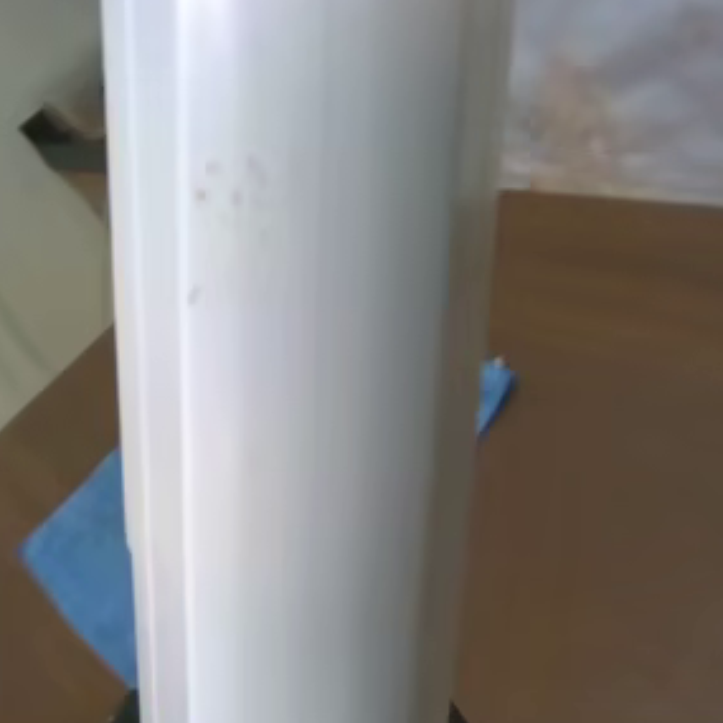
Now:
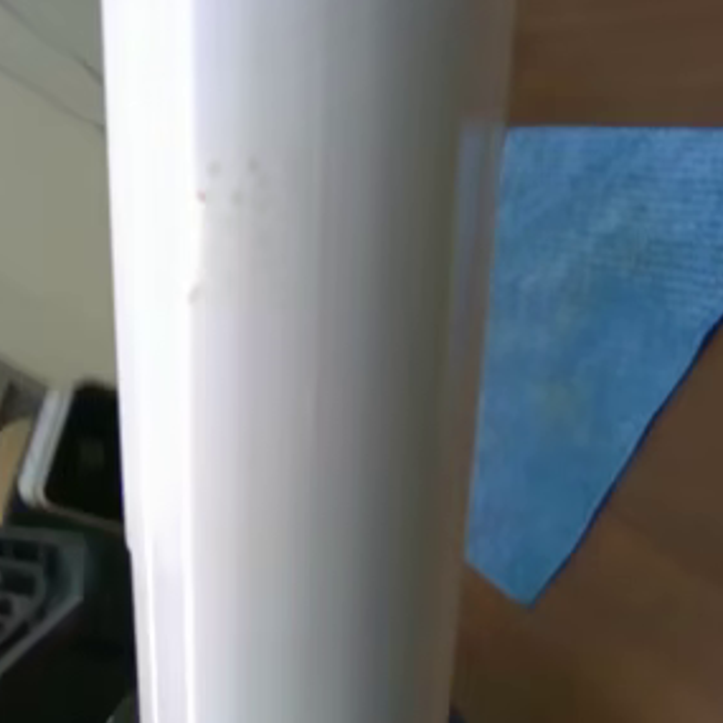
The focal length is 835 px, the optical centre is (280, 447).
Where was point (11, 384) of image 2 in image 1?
out of view
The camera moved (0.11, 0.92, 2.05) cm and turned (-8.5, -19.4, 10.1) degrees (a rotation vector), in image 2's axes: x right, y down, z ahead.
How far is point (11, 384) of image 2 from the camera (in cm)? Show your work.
In image 1: out of view, so can't triangulate
Estimated depth ≈ 182.5 cm
